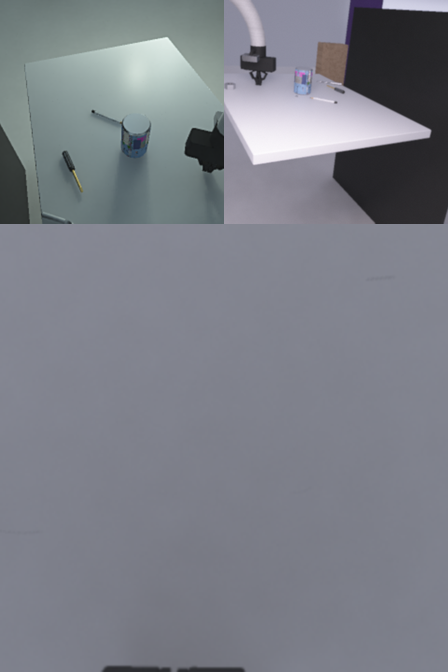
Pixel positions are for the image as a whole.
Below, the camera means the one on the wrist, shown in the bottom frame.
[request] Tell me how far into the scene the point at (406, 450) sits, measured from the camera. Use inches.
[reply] 4.7
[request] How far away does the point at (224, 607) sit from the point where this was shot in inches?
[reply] 4.9
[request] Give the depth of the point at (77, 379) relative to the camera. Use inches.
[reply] 4.7
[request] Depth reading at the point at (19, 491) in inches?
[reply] 4.9
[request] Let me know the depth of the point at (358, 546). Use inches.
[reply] 4.8
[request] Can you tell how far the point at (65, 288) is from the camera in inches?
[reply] 4.6
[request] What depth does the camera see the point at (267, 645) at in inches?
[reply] 5.0
